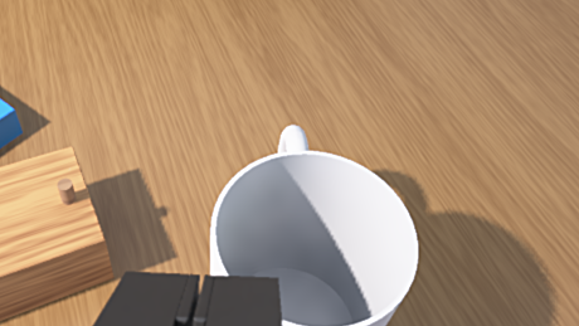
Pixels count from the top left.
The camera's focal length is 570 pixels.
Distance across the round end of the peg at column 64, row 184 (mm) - 7 mm
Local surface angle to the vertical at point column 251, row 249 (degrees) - 2°
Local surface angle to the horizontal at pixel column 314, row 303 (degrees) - 0°
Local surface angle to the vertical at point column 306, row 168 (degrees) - 0°
